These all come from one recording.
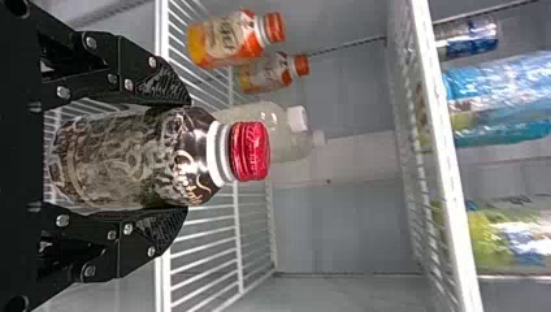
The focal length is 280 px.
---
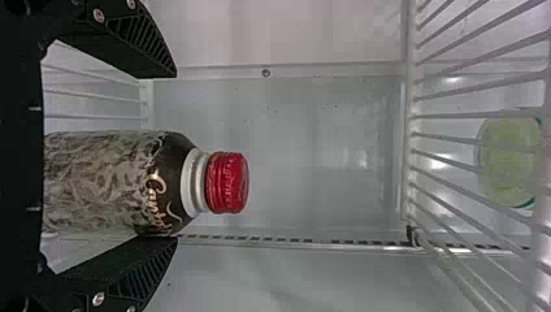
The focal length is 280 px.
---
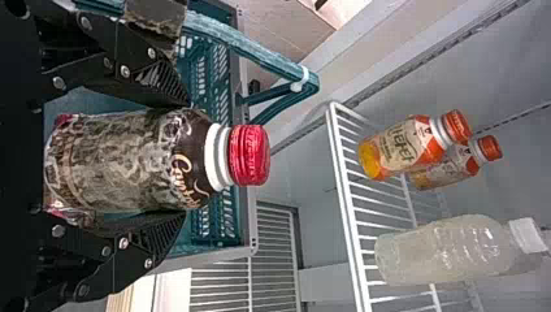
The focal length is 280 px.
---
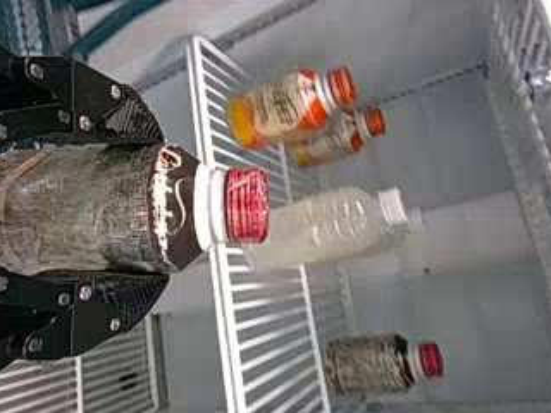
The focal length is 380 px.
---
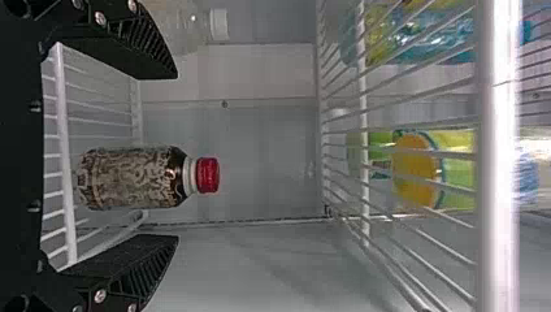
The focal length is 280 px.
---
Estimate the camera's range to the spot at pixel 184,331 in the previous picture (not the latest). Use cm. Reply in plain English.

Maybe 78.5 centimetres.

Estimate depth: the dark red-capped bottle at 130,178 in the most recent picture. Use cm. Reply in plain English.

Depth: 26.5 centimetres.

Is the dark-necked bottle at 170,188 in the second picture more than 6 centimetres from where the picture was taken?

Yes

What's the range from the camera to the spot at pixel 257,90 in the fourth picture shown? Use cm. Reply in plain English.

38.5 centimetres.

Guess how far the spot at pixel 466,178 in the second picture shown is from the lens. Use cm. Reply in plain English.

Depth: 28.3 centimetres.

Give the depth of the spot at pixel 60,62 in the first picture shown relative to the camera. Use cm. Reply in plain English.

The depth is 11.5 centimetres.

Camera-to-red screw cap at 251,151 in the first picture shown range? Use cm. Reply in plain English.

Maybe 17.6 centimetres.

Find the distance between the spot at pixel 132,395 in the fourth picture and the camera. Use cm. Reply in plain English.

It's 72.8 centimetres away.

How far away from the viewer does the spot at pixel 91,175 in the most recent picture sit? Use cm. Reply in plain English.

I'd say 26.4 centimetres.

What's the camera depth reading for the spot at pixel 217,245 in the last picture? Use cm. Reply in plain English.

Its depth is about 33.9 centimetres.

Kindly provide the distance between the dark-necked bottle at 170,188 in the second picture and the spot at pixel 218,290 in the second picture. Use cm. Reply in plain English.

It's about 10.7 centimetres.

